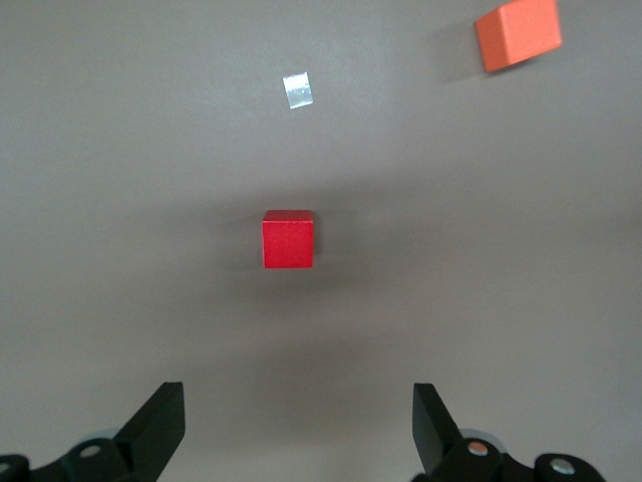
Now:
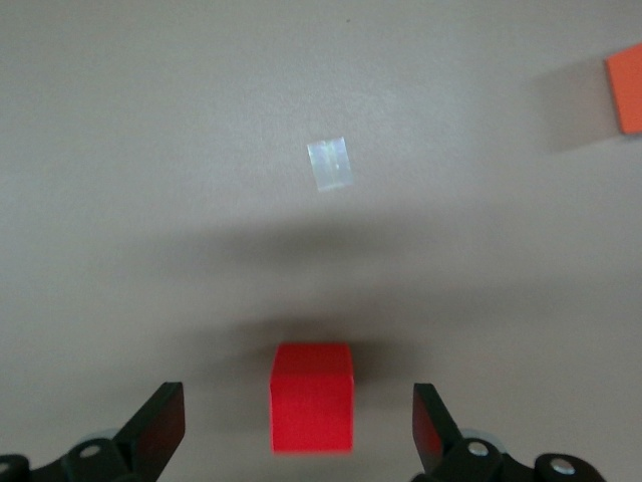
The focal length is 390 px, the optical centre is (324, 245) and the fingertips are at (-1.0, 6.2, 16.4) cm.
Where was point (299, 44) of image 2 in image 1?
[275, 7]
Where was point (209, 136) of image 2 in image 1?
[218, 70]
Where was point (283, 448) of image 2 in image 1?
[270, 265]
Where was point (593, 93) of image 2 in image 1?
[467, 44]
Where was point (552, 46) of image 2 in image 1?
[441, 11]
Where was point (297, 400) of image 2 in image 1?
[279, 234]
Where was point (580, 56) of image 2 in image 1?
[459, 19]
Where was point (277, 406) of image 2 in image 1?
[266, 237]
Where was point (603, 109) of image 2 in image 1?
[473, 55]
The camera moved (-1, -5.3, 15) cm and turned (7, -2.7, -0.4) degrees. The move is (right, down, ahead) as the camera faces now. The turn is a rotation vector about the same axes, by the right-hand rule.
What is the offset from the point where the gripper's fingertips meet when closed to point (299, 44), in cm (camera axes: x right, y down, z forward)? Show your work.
Match in image 1: (275, 7)
Lens distortion: small, but the shift is too small to rely on once the turn is undone
Depth ~ 23.8 cm
Right of the camera = (x - centre x) * depth / focal length = (299 - 324) * 23.8 / 390 = -1.5 cm
Down from the camera = (y - centre y) * depth / focal length = (44 - 245) * 23.8 / 390 = -12.3 cm
From the fingertips = (right, down, depth) - fingertips = (-1.5, -12.3, 23.8) - (-1.0, 6.2, 16.4) = (-0.5, -18.5, 7.4) cm
Would closing now pinch that exact spot? no
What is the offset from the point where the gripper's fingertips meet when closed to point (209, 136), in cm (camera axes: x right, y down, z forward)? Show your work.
Match in image 1: (218, 70)
Lens distortion: small
Without the rotation = (218, 70) rotated by (-7, 2.7, 0.4) degrees = (243, 125)
Shift in x = 243 - 209 = 34 px
Pixels from centre = 243 - 324 = -81 px
Depth = (focal length * move right - pixels from centre * move ahead) / shift = (390 * (-1) - (-81) * 15) / 34 = (-390 - (-1215)) / 34 = 825 / 34 = 24.3 cm
Right of the camera = (x - centre x) * depth / focal length = (209 - 324) * 24.3 / 390 = -7.2 cm
Down from the camera = (y - centre y) * depth / focal length = (136 - 245) * 24.3 / 390 = -6.8 cm
From the fingertips = (right, down, depth) - fingertips = (-7.2, -6.8, 24.3) - (-1.0, 6.2, 16.4) = (-6.2, -13.0, 7.9) cm
Would closing now pinch that exact spot? no
